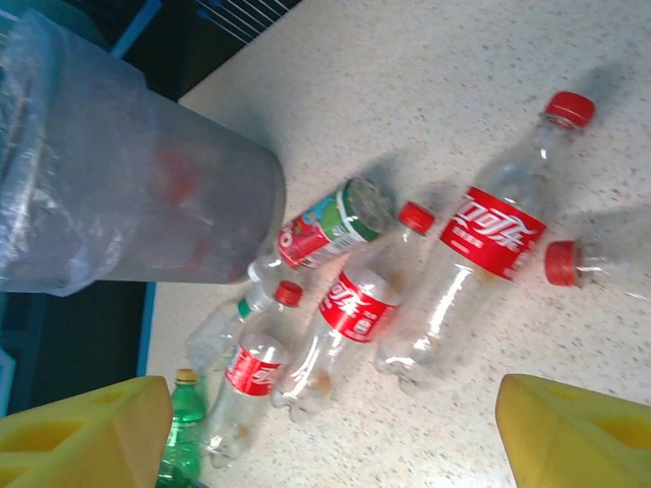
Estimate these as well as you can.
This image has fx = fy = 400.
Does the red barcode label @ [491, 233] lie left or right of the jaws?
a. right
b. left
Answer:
a
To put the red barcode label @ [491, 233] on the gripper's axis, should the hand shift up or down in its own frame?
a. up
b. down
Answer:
b
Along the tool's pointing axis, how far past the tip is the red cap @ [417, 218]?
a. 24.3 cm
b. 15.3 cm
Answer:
a
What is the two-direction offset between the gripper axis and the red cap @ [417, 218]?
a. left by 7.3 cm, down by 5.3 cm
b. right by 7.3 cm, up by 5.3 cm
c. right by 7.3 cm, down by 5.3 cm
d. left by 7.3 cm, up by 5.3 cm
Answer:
c
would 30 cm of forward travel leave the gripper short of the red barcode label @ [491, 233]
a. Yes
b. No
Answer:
b
